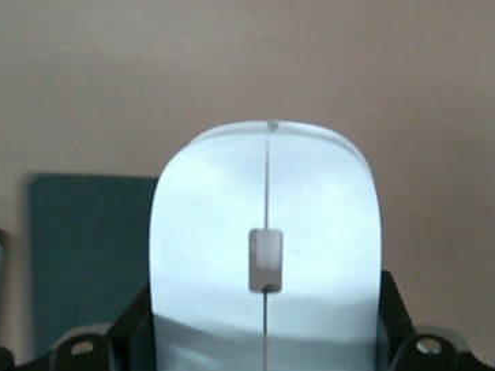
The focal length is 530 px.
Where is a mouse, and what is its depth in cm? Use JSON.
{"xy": [265, 236], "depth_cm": 12.2}
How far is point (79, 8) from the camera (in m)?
0.323
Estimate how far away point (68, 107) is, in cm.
32.9
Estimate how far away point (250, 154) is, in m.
0.122
